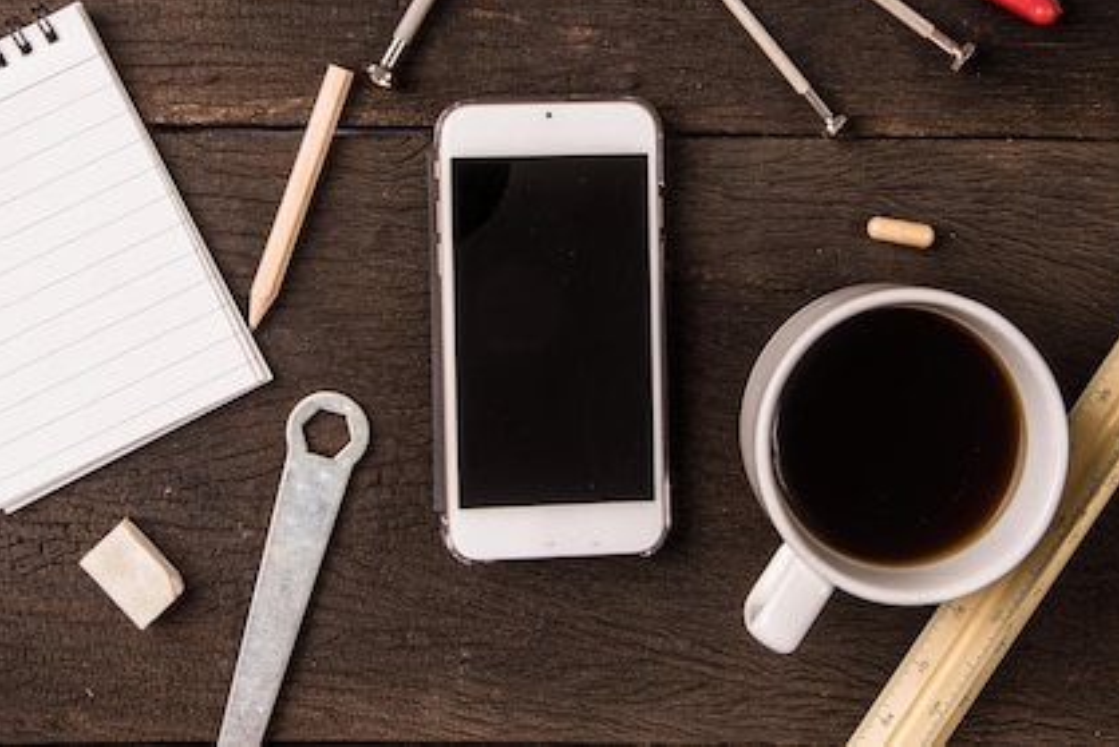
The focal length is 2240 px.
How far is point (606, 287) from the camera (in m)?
0.690
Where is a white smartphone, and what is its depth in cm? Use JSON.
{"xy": [550, 330], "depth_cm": 68.9}
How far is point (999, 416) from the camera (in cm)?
66.1
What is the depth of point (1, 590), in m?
0.695
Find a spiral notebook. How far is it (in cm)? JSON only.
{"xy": [36, 258], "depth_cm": 68.9}
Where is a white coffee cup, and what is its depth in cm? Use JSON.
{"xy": [914, 574], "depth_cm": 64.9}
